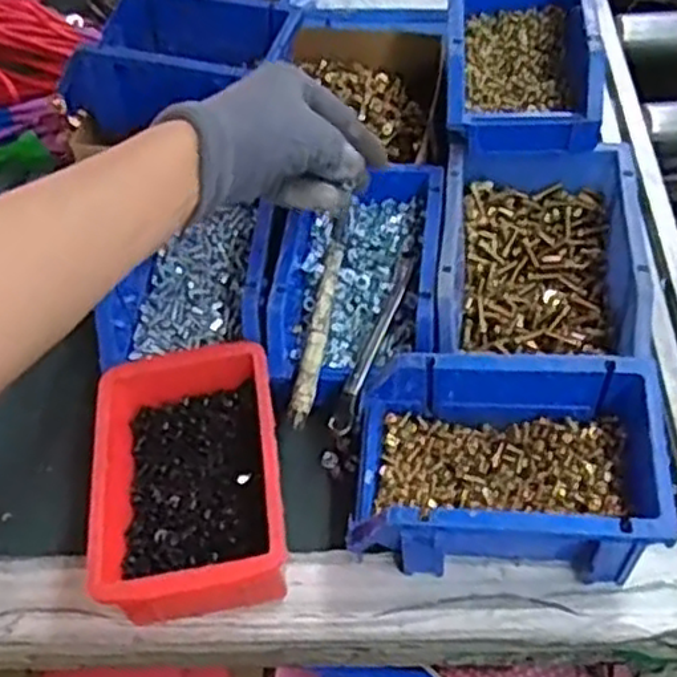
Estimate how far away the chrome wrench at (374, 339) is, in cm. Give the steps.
Edge pixels: (416, 244), (335, 435)
Actual size across the view ≈ 13.0 cm
Size in the image = sqrt((416 - 335)^2 + (435 - 244)^2) = 207 px
Focal length ≈ 850 px
Distance = focal length * actual size / size in the image = 850 * 13.0 / 207 = 53.4 cm
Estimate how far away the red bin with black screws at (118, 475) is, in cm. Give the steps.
Edge pixels: (185, 349), (185, 616)
Actual size across the view ≈ 15.0 cm
Size in the image = 616 - 349 = 267 px
Distance = focal length * actual size / size in the image = 850 * 15.0 / 267 = 47.8 cm
